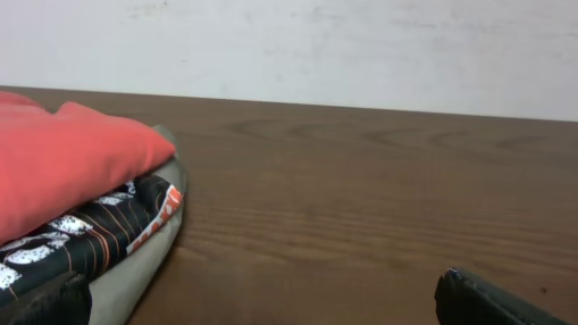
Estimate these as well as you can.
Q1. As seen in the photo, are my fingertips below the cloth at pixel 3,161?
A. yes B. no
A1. A

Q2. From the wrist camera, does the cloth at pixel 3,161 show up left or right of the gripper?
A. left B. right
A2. A

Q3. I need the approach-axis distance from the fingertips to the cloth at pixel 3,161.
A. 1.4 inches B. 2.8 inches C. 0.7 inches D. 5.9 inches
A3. D

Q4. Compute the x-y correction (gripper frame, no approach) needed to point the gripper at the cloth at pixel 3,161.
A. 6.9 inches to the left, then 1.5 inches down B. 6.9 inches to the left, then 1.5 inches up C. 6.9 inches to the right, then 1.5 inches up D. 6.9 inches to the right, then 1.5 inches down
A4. A

